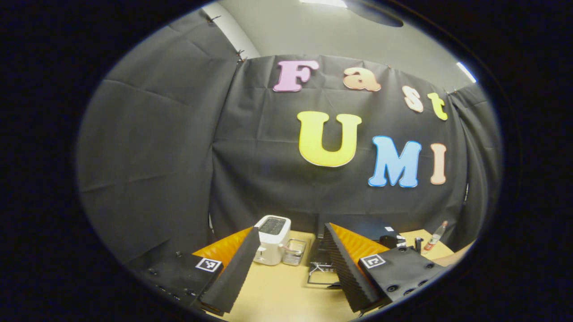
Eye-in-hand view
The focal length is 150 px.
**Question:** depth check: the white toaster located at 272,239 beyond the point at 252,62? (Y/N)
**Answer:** N

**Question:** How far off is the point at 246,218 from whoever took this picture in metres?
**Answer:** Maybe 0.820 metres.

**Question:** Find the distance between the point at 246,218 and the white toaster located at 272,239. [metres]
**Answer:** They're about 0.453 metres apart.

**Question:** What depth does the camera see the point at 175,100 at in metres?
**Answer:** Maybe 0.453 metres.

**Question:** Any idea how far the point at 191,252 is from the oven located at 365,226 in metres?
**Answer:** Best guess: 0.895 metres.

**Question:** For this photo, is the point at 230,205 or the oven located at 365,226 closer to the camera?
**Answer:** Pretty sure it's the oven located at 365,226.

